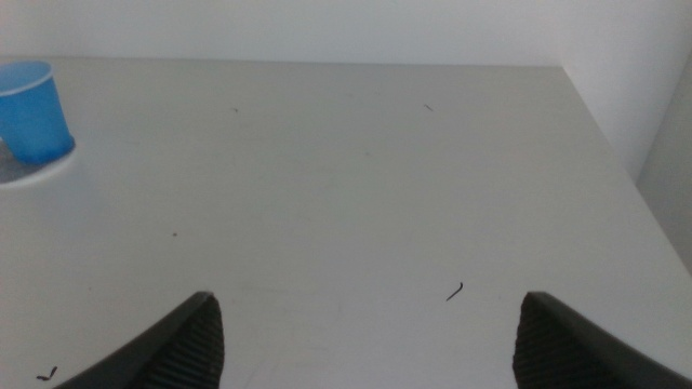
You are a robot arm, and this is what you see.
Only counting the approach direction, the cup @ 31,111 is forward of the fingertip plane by 31 centimetres.
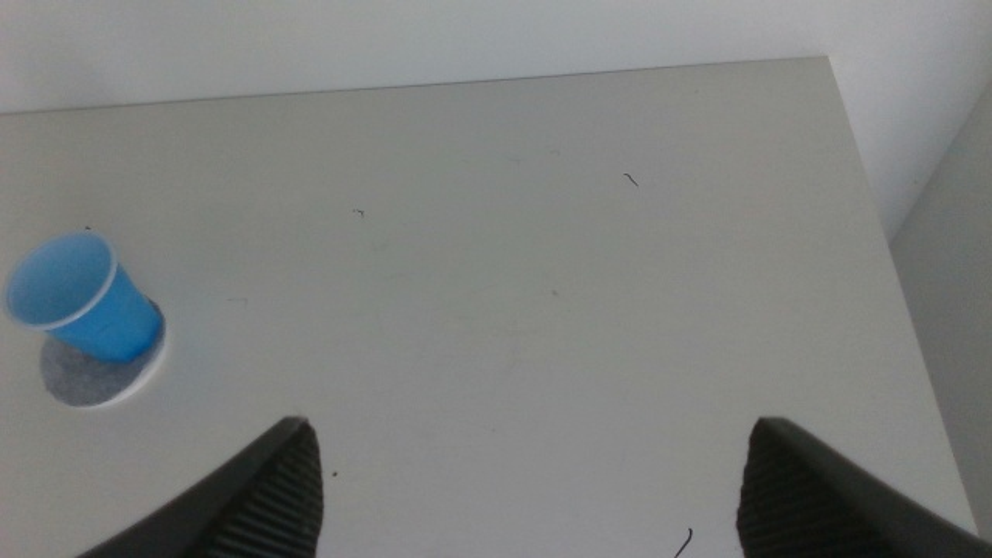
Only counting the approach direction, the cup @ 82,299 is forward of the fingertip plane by 31 centimetres.
